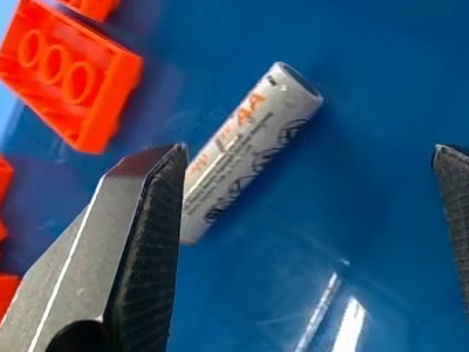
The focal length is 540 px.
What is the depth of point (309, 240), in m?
0.128
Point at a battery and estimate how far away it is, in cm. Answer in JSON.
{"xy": [250, 151], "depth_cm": 13.2}
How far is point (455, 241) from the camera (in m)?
0.095
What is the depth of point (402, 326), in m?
0.110
